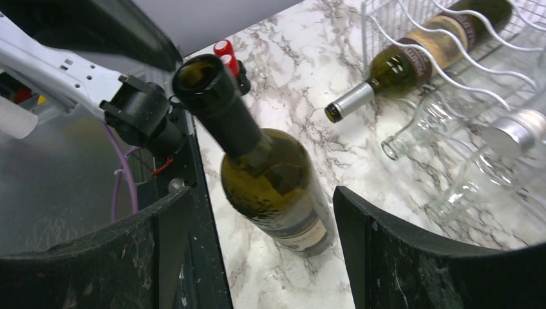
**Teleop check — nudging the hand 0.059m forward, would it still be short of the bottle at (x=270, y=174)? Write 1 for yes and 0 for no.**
0

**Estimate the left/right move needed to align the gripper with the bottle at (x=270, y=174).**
About 0.003m right.

